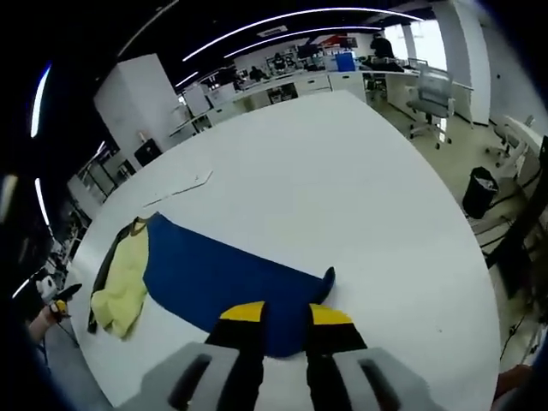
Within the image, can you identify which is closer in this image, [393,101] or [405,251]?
[405,251]

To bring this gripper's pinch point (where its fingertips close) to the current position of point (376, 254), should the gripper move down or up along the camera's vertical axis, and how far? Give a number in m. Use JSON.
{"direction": "up", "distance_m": 0.021}

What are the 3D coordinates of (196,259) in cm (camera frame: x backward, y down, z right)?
(-23.2, 5.5, -12.4)

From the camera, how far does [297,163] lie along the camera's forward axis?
31.1 centimetres

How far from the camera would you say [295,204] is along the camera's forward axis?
0.244m

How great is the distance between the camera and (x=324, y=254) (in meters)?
0.182

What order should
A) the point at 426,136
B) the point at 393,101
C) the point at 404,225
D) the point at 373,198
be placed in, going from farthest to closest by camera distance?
the point at 393,101 > the point at 426,136 > the point at 373,198 > the point at 404,225

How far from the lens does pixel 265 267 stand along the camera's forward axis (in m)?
0.192

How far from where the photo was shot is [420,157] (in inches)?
9.09

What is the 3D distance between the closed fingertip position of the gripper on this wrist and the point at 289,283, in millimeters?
44

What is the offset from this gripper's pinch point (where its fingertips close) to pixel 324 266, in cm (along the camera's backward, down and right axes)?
(-4.6, -0.9, 2.9)

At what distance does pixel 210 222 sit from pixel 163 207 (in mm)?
221

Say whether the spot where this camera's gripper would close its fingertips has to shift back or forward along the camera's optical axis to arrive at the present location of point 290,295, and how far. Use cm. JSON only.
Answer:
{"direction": "forward", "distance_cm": 3.4}

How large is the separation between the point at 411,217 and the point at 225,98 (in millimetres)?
2376

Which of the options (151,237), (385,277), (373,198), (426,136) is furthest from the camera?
(426,136)

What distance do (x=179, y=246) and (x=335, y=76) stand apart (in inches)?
84.90

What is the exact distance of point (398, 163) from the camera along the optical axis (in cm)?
23.6

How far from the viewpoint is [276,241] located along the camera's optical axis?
0.699 ft

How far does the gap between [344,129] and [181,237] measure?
39.9 cm

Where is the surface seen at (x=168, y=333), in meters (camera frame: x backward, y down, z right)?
(-0.164, 0.146, -0.149)

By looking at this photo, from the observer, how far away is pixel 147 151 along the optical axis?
76.94 inches

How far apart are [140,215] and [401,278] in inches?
24.42

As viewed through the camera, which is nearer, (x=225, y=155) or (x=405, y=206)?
(x=405, y=206)

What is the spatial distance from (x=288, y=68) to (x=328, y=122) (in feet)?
17.988

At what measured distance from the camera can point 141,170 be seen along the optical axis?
0.963m

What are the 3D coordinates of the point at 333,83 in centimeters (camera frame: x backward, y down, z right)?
(-153.0, -152.4, 54.9)

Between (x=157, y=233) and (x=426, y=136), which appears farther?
(x=426, y=136)
